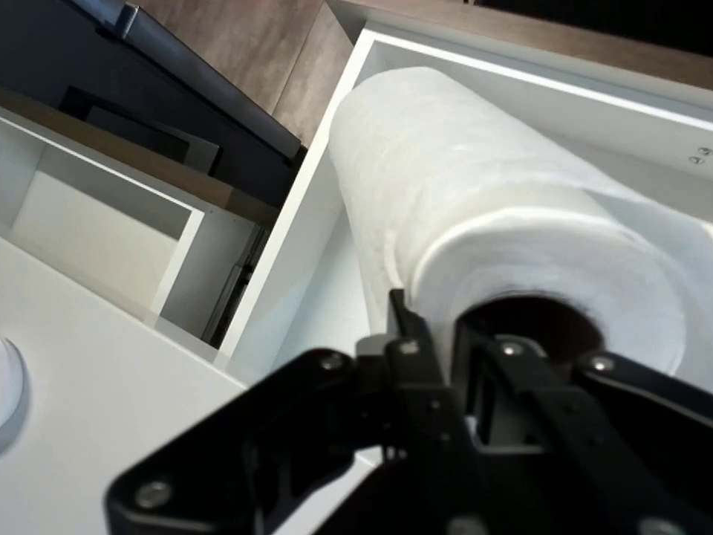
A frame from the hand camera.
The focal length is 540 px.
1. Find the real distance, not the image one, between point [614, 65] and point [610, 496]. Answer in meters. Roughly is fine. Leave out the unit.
0.34
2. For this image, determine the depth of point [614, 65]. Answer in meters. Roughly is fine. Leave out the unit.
0.35
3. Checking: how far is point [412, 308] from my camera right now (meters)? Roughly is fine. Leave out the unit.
0.16
